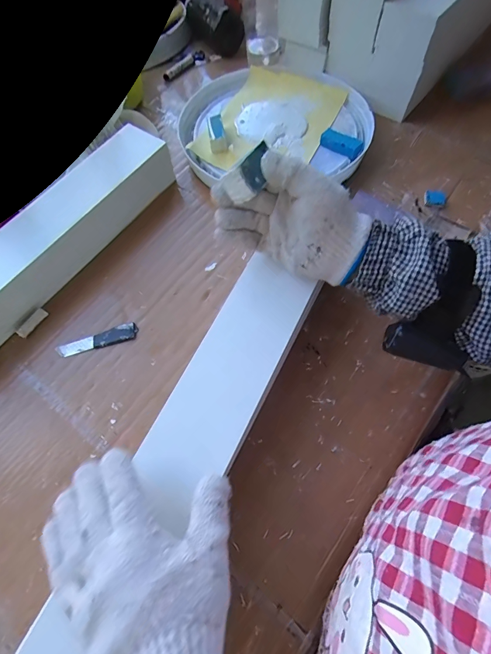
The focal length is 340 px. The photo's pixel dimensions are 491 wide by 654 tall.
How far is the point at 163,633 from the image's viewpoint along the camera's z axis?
20.0 cm

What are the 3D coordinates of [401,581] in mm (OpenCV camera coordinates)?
(82, 134, 181)

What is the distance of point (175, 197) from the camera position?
567 mm

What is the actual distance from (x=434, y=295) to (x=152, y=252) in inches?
15.01

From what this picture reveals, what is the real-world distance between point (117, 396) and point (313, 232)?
296 mm

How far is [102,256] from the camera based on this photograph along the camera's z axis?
0.527 meters

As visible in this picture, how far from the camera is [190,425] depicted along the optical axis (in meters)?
0.342

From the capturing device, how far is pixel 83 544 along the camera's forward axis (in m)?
0.244

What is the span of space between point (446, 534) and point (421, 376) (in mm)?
265

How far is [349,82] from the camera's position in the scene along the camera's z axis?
0.612m

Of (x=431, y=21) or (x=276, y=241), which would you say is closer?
(x=276, y=241)

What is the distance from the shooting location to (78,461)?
391 millimetres

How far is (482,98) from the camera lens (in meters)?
0.696

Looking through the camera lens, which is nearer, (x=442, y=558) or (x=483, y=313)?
(x=442, y=558)

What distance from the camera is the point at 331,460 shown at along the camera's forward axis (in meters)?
0.370

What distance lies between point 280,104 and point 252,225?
1.152 feet

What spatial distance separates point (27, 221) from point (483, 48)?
0.833 meters

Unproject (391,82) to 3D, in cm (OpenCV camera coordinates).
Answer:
(24.2, -40.7, 57.0)

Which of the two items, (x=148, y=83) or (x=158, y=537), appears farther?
(x=148, y=83)

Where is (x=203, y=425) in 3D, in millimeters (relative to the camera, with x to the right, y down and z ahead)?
(-42, 99, 344)

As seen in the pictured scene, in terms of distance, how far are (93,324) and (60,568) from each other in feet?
0.933

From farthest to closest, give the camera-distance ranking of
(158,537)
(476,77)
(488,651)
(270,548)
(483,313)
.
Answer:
(476,77)
(270,548)
(483,313)
(158,537)
(488,651)

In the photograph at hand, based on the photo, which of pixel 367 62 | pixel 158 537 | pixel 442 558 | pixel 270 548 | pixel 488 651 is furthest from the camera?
pixel 367 62
